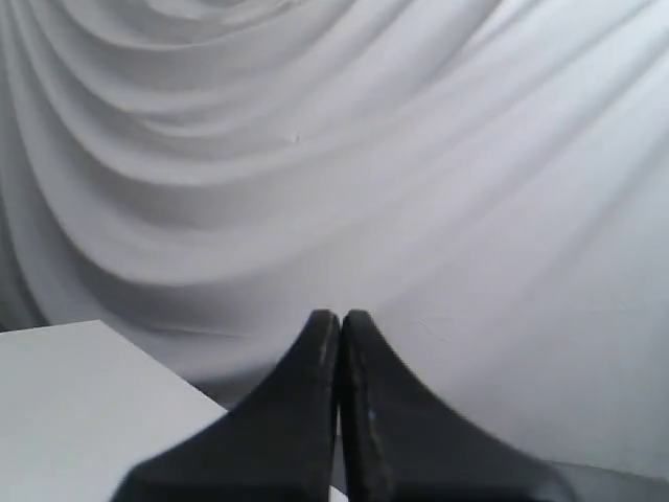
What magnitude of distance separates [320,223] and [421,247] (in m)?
0.199

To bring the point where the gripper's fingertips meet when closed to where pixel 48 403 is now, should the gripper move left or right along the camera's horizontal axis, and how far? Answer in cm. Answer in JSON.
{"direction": "left", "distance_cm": 44.4}

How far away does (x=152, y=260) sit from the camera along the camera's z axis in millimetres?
1122

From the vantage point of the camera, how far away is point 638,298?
75.5cm

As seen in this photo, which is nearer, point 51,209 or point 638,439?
point 638,439

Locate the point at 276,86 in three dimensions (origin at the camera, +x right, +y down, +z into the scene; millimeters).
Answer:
(-105, -266, 954)

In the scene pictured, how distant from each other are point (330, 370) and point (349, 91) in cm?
86.1

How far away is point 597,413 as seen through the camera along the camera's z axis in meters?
0.796

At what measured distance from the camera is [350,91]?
90.7 centimetres

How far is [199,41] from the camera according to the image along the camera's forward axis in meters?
1.006

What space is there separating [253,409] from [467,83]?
2.800 ft

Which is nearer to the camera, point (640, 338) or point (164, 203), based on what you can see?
point (640, 338)

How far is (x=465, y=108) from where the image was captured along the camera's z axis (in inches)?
33.70

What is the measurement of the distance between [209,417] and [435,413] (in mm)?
887

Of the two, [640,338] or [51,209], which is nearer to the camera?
[640,338]

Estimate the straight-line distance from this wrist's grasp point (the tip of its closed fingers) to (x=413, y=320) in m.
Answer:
0.842

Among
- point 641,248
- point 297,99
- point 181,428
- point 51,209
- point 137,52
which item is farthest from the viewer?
point 51,209

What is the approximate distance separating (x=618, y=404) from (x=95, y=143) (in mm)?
1125

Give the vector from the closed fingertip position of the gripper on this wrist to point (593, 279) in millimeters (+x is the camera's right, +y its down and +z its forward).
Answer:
(391, 41, 663)

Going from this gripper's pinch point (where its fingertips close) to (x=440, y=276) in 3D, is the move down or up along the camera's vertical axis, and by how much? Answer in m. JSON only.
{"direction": "down", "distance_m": 0.047}

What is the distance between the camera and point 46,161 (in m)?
1.252

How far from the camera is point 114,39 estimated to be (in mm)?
1084

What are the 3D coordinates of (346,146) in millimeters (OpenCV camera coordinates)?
(24, -152, 938)

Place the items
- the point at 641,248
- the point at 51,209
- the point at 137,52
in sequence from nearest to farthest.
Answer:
the point at 641,248, the point at 137,52, the point at 51,209

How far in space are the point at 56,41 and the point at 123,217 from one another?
43.5 cm

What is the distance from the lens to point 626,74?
0.752 meters

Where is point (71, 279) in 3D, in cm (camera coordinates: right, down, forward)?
(-63.8, 12.0, 126.9)
